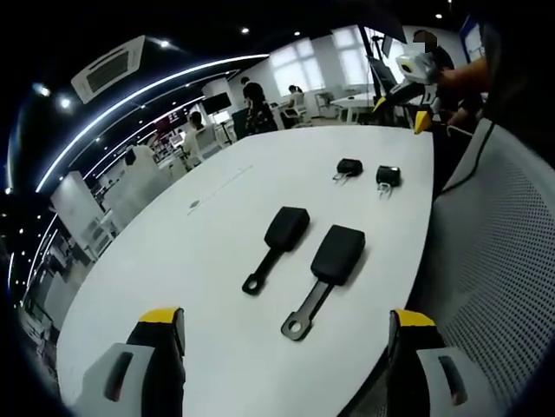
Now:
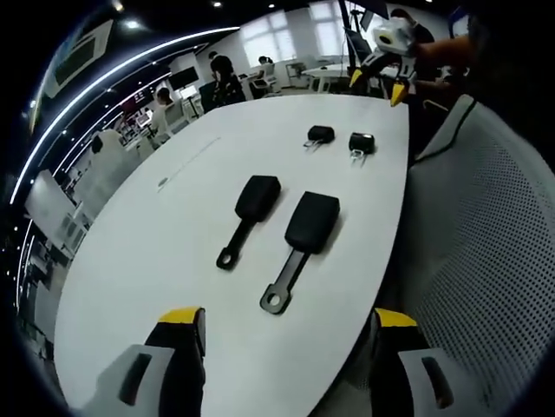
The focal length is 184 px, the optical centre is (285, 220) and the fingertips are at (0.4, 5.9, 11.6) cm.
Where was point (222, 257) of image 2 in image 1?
[248, 283]
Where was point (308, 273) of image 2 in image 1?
[330, 303]
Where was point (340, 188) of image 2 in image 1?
[367, 221]
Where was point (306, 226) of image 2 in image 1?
[332, 258]
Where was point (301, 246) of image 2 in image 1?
[326, 277]
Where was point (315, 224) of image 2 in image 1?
[340, 257]
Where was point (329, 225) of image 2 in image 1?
[354, 258]
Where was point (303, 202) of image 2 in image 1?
[330, 235]
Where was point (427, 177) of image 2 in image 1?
[451, 208]
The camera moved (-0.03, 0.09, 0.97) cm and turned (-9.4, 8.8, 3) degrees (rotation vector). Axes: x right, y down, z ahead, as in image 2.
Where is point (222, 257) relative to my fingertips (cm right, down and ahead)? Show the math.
In image 1: (248, 283)
Lens distortion: small
Corrected for the turn = (248, 283) rotated by (9.4, -8.8, -3) degrees = (222, 255)
Parallax in y = 255 - 257 = -2 px, too small to triangulate
Depth by eye ~ 24.0 cm
Right of the camera ~ -8.7 cm
Down from the camera ~ 5.1 cm
From the fingertips = (right, down, depth) - fingertips = (-8.7, 5.1, 24.0) - (0.4, 5.9, 11.6) = (-9.1, -0.8, 12.4) cm
Between the fingers? no
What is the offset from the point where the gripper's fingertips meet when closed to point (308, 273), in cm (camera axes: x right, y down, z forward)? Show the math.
In image 1: (330, 303)
Lens distortion: small
Corrected for the turn = (330, 303) rotated by (9.4, -8.8, -3) degrees = (302, 266)
Parallax in y = 266 - 273 = -7 px, too small to triangulate
Depth by eye ~ 20.7 cm
Right of the camera ~ 2.7 cm
Down from the camera ~ 6.1 cm
From the fingertips = (right, down, depth) - fingertips = (2.7, 6.1, 20.7) - (0.4, 5.9, 11.6) = (2.3, 0.2, 9.1) cm
Between the fingers? no
